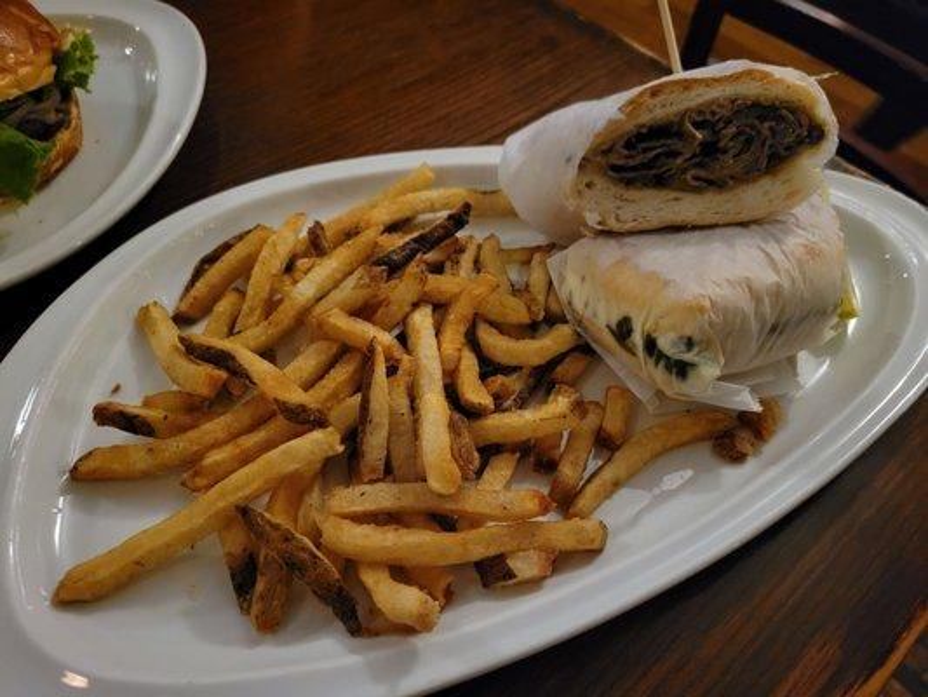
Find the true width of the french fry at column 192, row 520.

10 millimetres.

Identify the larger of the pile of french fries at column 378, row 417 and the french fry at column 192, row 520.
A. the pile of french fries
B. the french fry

A

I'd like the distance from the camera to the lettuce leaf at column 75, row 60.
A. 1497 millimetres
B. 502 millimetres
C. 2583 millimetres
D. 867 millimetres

B

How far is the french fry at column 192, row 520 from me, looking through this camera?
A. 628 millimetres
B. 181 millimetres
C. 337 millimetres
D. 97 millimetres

C

